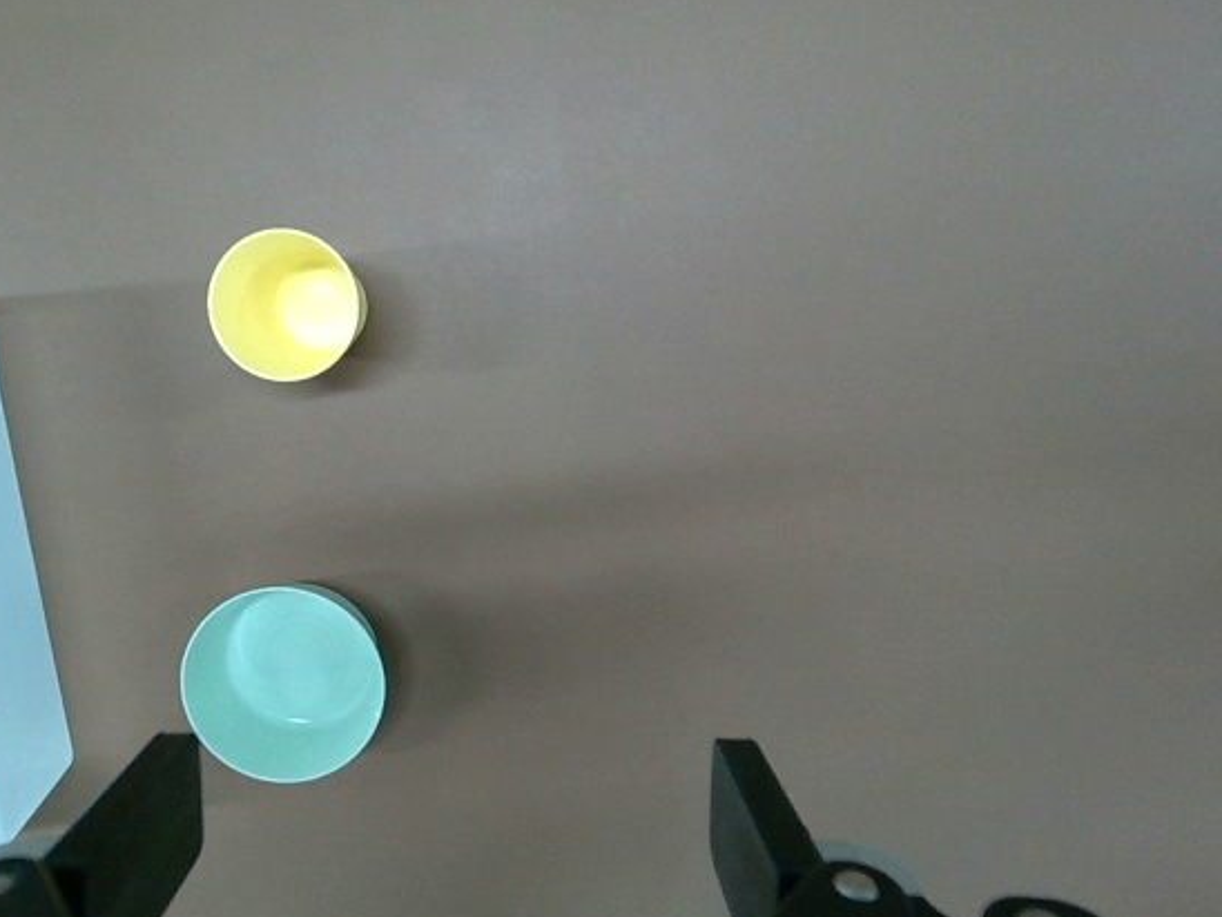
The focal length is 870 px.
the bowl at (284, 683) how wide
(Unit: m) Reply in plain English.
I'd estimate 0.122 m.
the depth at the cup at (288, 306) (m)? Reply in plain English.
Approximately 0.509 m.
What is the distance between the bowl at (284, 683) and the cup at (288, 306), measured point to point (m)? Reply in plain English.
Estimated: 0.236 m.
